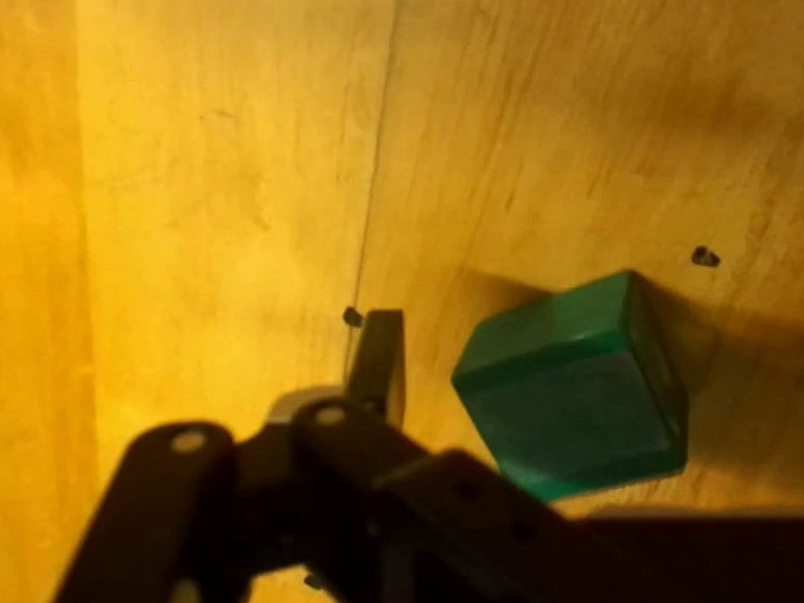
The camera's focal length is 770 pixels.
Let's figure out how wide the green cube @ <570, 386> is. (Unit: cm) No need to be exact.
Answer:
Looks like 4cm.
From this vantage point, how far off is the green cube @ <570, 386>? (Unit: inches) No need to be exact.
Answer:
The green cube @ <570, 386> sits about 6in away.
